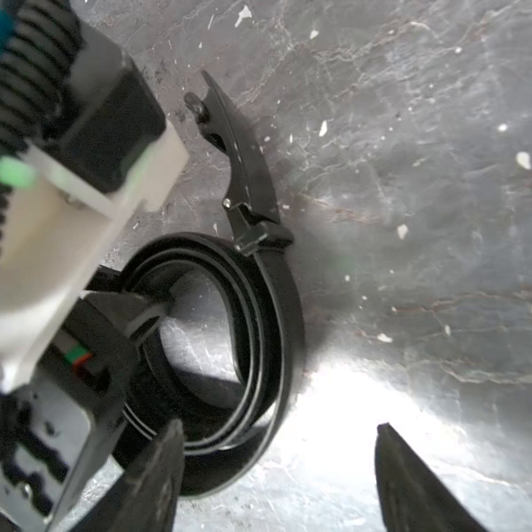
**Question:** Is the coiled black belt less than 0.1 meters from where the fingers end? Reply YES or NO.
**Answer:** YES

